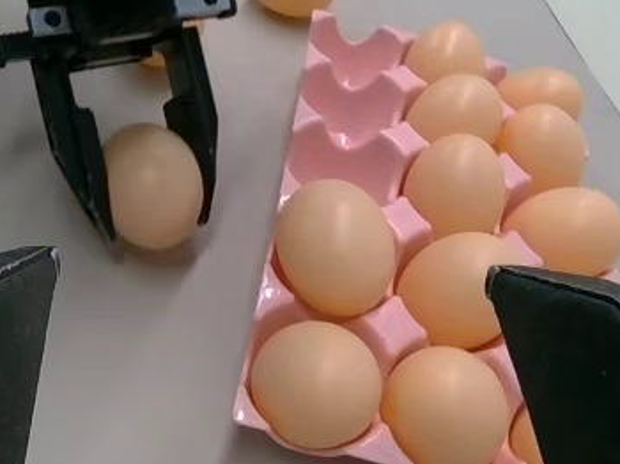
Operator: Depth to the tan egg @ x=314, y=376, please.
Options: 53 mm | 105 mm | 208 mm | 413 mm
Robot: 208 mm
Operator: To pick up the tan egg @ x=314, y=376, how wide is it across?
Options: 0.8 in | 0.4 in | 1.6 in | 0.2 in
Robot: 1.6 in
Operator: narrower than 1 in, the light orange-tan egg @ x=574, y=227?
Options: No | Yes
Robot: No
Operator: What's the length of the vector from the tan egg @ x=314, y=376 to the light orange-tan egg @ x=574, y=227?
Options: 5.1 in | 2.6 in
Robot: 5.1 in
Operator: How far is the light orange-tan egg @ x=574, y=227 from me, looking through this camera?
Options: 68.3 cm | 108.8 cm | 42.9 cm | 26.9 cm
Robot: 26.9 cm
